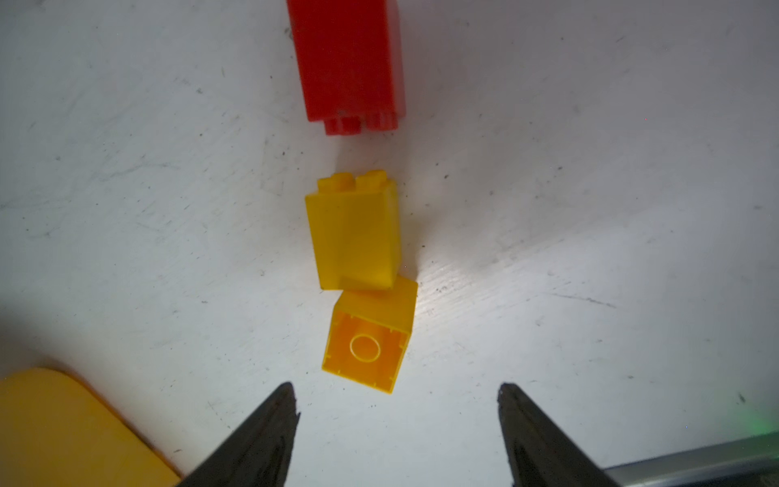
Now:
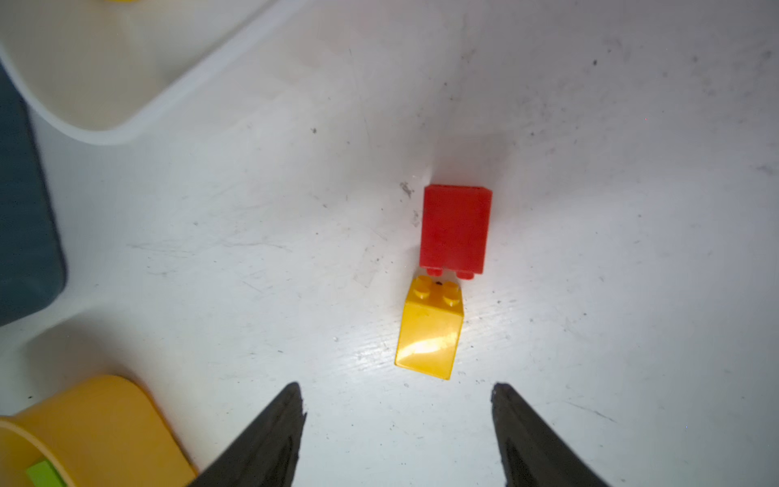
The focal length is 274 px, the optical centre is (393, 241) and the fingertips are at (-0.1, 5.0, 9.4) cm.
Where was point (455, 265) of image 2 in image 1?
[355, 104]
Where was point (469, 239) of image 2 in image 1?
[365, 58]
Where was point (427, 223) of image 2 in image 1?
[303, 47]
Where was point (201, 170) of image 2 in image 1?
[36, 77]
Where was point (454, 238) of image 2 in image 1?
[343, 61]
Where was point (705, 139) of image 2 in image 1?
out of view
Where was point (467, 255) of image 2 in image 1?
[367, 84]
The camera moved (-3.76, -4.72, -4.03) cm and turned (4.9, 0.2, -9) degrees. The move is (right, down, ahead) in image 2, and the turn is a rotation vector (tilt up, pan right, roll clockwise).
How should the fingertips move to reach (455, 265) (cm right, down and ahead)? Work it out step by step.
In image 1: (355, 104)
Lens distortion: small
Corrected for the turn = (355, 104) rotated by (-4.9, -0.2, 9) degrees = (375, 128)
Disparity in y = 128 − 265 = -137 px
Pixels from centre = 128 − 241 = -113 px
Depth = (focal length × move down − pixels from centre × move ahead) ÷ disparity = (274 × (-4.72) − (-113) × (-4.03)) ÷ (-137) = (-1293.28 − 455.39) ÷ (-137) = -1748.67 ÷ (-137) = 12.8 cm
Right of the camera = (x − centre x) × depth ÷ focal length = (455 − 393) × 12.8 ÷ 274 = 2.9 cm
Down from the camera = (y − centre y) × depth ÷ focal length = (265 − 241) × 12.8 ÷ 274 = 1.1 cm
From the fingertips = (right, down, depth) − fingertips = (2.9, 1.1, 12.8) − (-0.1, 5.0, 9.4) = (3.0, -3.9, 3.4) cm
Between the fingers? no
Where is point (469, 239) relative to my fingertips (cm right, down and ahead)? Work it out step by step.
In image 1: (365, 58)
Lens distortion: small
Corrected for the turn = (365, 58) rotated by (-4.9, -0.2, 9) degrees = (391, 88)
Disparity in y = 88 − 239 = -151 px
Pixels from centre = 88 − 241 = -153 px
Depth = (focal length × move down − pixels from centre × move ahead) ÷ disparity = (274 × (-4.72) − (-153) × (-4.03)) ÷ (-151) = (-1293.28 − 616.59) ÷ (-151) = -1909.87 ÷ (-151) = 12.6 cm
Right of the camera = (x − centre x) × depth ÷ focal length = (469 − 393) × 12.6 ÷ 274 = 3.5 cm
Down from the camera = (y − centre y) × depth ÷ focal length = (239 − 241) × 12.6 ÷ 274 = -0.1 cm
From the fingertips = (right, down, depth) − fingertips = (3.5, -0.1, 12.6) − (-0.1, 5.0, 9.4) = (3.6, -5.1, 3.2) cm
Between the fingers? no
